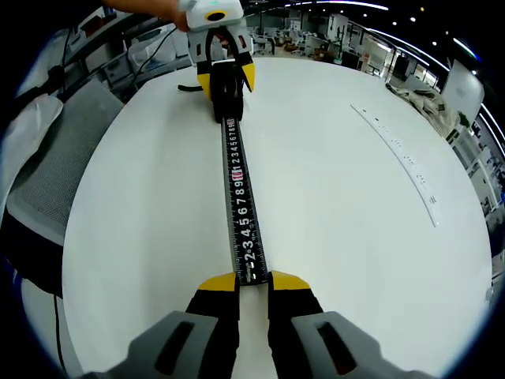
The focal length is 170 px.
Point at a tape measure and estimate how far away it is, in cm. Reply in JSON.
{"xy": [246, 244], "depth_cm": 12.7}
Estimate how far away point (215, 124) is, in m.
0.231
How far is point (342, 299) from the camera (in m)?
0.111
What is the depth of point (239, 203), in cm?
14.9
